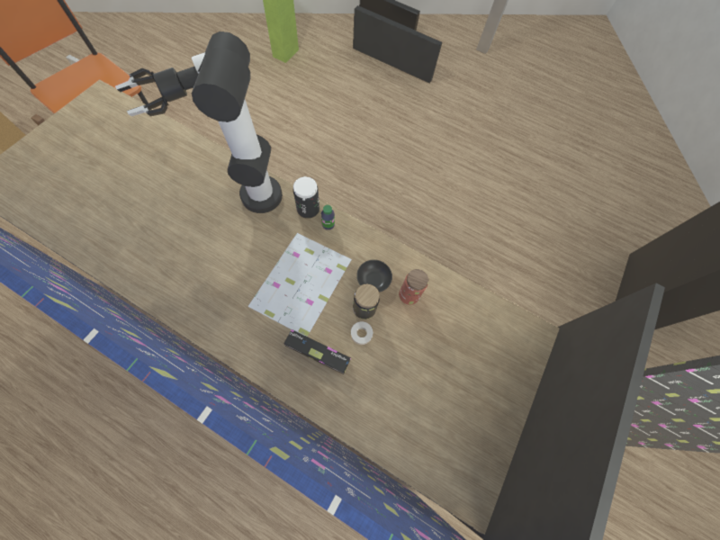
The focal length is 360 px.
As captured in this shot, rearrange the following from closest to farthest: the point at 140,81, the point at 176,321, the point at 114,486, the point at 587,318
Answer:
1. the point at 140,81
2. the point at 587,318
3. the point at 176,321
4. the point at 114,486

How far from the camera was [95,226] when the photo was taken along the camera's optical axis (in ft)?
3.934

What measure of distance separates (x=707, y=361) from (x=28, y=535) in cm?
263.9

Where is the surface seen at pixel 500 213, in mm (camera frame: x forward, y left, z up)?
(2367, -930, 371)

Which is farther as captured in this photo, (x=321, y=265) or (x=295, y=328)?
(x=321, y=265)

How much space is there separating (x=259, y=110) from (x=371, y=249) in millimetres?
1922

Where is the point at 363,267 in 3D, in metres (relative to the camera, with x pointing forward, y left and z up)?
(1.173, -0.010, 0.007)

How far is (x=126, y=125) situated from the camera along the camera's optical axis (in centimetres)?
137.3

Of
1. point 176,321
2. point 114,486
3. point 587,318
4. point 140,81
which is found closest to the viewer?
point 140,81

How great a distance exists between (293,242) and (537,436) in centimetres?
90.9

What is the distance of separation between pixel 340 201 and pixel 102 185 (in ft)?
4.386

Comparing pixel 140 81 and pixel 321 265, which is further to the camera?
pixel 321 265

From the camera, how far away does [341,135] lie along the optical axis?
2555 mm

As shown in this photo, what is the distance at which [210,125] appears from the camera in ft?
8.281

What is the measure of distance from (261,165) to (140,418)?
4.879ft

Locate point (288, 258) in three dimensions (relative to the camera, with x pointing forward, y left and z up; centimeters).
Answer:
(119.1, 23.8, 3.7)

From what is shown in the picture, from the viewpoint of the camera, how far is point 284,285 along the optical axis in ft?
3.784

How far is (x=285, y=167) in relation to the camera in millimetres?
2417

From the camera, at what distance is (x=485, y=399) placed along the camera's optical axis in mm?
1050

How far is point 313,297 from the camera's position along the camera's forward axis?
114.3 cm

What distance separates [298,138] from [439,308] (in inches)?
73.22

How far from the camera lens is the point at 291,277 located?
3.824ft
